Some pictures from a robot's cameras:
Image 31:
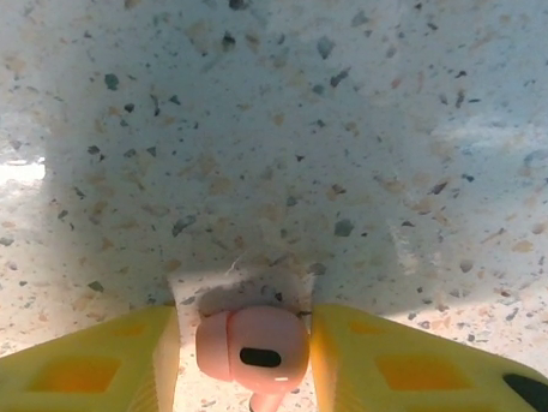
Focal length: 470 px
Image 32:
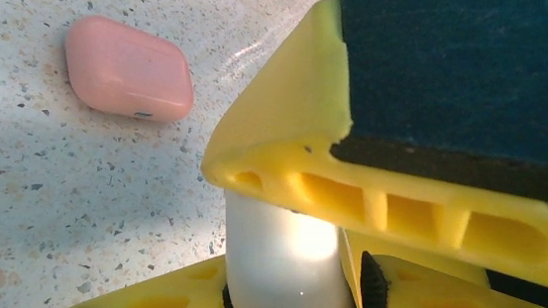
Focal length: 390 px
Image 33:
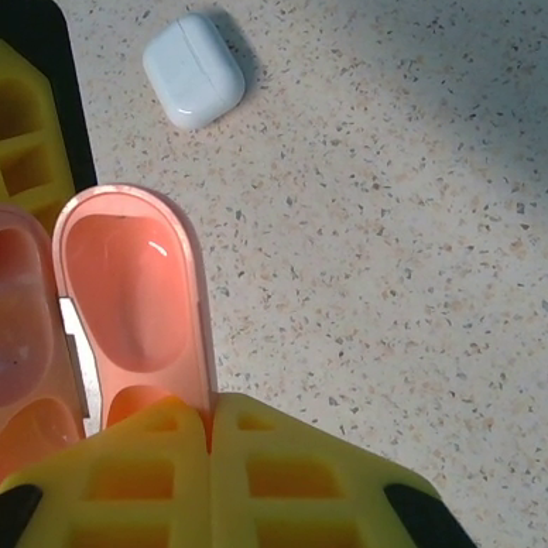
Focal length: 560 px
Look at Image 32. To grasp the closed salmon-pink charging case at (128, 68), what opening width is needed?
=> 5.8 cm
